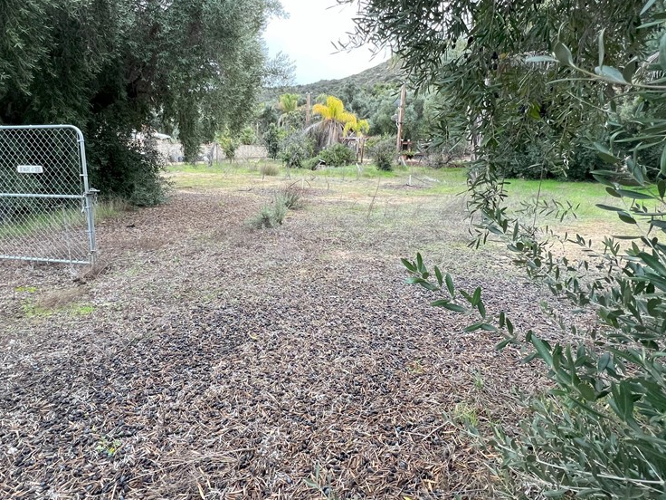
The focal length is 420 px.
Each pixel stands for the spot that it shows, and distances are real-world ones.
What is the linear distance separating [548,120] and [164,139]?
1073 centimetres

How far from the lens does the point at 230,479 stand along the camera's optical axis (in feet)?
5.90

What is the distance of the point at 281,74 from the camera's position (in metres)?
9.13

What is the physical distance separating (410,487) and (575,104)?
154 cm

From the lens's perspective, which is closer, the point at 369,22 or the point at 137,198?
the point at 369,22

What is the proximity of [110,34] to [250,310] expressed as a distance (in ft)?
16.9

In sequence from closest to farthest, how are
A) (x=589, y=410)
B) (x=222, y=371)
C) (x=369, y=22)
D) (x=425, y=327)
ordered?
1. (x=589, y=410)
2. (x=369, y=22)
3. (x=222, y=371)
4. (x=425, y=327)

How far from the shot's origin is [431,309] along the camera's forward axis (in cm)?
374

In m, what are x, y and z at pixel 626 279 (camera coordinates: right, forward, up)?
(0.56, 0.89, -0.05)

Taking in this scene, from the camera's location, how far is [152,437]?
1.99 meters

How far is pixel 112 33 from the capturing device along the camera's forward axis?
18.9ft

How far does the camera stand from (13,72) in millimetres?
4483

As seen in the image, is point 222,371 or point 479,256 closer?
point 222,371

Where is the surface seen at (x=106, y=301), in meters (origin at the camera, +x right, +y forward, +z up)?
(-2.05, 3.55, -0.46)

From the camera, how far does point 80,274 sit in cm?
410

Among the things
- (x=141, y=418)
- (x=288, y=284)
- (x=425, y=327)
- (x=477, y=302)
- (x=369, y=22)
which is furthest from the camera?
(x=288, y=284)

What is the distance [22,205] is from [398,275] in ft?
18.7

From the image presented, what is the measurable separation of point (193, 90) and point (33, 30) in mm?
3212

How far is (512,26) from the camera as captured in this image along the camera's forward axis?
4.44 ft

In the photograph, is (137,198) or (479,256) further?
(137,198)

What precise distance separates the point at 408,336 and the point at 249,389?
1.33 meters

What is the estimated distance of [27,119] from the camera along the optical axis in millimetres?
6028

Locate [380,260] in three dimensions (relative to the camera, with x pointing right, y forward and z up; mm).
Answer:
(546, 5195, -113)
